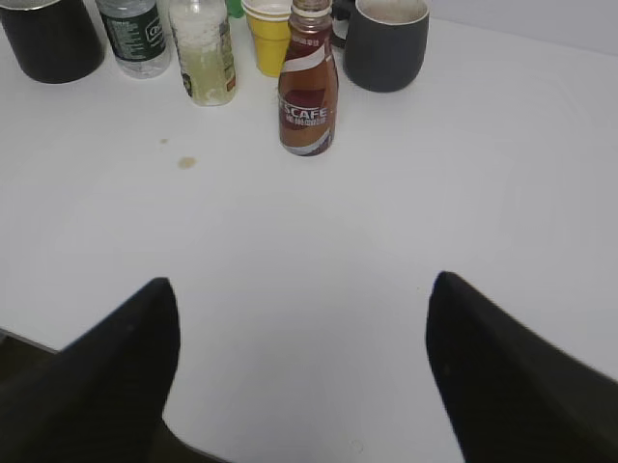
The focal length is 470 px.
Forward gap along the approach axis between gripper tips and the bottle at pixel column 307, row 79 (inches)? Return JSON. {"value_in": 12.1}
